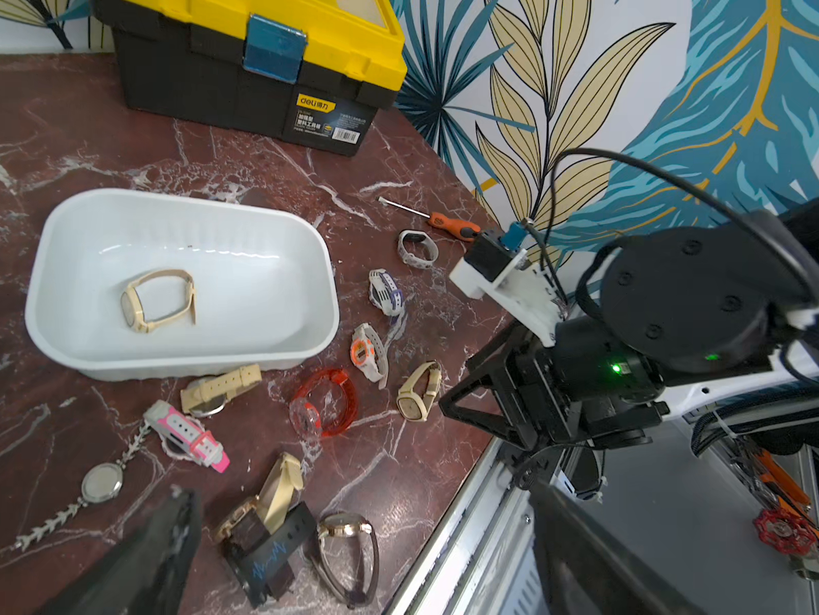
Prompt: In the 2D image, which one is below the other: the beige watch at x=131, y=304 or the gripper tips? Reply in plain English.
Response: In the 2D image, the gripper tips are below the beige watch at x=131, y=304.

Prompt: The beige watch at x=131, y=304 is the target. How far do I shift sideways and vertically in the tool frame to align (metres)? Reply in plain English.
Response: Shift 0.208 metres to the left and 0.050 metres down.

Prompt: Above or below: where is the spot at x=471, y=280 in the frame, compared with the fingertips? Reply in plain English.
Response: The spot at x=471, y=280 appears above the fingertips in the frame.

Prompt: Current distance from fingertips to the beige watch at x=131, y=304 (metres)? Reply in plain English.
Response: Close to 0.302 metres.

